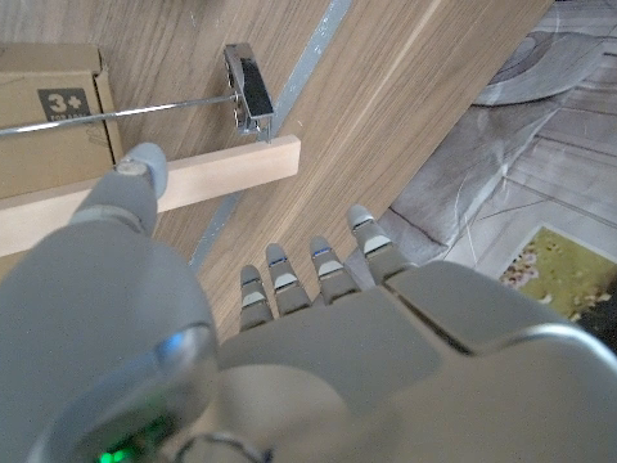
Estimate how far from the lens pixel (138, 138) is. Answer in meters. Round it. 0.22m
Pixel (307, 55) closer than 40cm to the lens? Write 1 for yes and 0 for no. 1
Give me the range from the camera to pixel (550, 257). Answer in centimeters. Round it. 34cm
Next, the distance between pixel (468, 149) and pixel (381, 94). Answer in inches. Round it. 7in
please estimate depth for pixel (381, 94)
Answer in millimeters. 341mm
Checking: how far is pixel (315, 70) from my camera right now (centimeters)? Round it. 28cm
